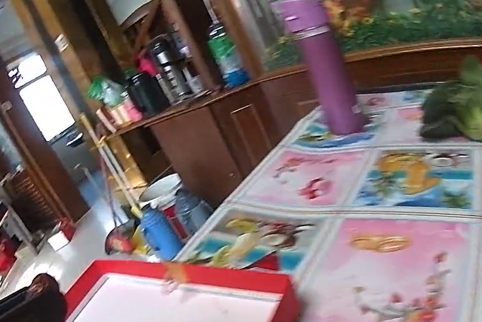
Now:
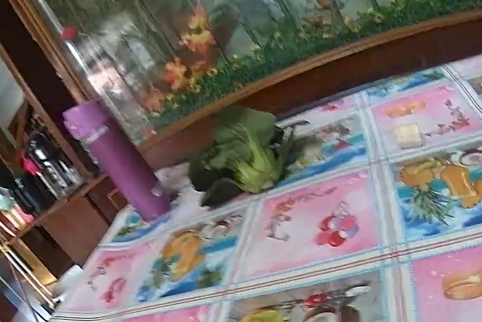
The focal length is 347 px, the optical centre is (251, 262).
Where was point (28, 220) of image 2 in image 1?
[136, 119]
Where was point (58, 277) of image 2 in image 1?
[149, 182]
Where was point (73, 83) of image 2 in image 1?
out of view
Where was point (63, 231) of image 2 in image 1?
[171, 137]
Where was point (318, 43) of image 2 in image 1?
[478, 26]
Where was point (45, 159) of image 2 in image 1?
[167, 64]
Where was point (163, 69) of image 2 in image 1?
hidden
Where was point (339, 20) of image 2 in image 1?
out of view
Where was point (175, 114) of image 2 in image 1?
hidden
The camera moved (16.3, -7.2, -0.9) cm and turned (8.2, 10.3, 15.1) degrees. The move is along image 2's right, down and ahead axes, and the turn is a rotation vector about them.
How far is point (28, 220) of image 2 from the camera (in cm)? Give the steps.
Same point in image 1: (136, 119)
Lens distortion: too large to triangulate
Depth ≈ 158.7 cm
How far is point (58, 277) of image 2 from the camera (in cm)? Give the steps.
Same point in image 1: (149, 182)
Lens distortion: too large to triangulate
Depth ≈ 197.5 cm
